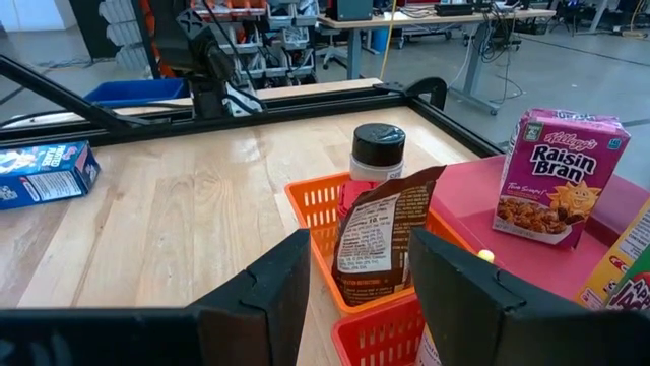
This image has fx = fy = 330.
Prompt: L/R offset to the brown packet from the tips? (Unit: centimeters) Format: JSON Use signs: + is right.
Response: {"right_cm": 2.2}

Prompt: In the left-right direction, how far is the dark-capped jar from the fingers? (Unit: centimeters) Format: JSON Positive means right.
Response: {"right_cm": 3.1}

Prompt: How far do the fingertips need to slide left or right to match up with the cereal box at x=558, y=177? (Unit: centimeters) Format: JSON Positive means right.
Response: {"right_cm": 19.3}

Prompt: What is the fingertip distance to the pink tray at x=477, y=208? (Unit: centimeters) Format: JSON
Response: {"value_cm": 30.2}

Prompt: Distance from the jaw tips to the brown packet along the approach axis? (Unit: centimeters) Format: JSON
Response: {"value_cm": 10.4}

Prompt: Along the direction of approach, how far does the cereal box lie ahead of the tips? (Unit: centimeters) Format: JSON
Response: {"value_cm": 17.4}

